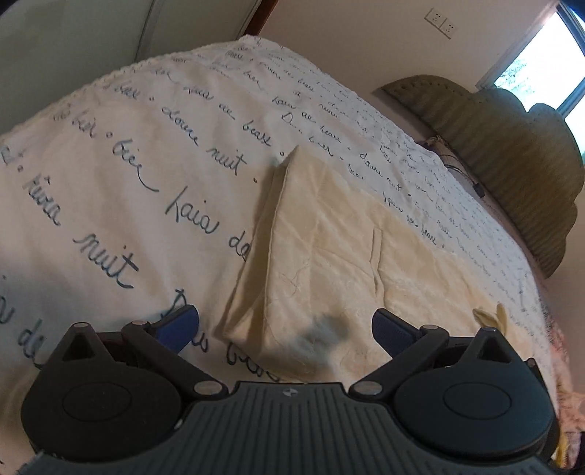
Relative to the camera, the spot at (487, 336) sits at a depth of 8 cm.
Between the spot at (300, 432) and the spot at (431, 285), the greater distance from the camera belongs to the spot at (431, 285).
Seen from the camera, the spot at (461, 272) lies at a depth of 35 cm.
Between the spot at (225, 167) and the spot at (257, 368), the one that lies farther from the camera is the spot at (225, 167).
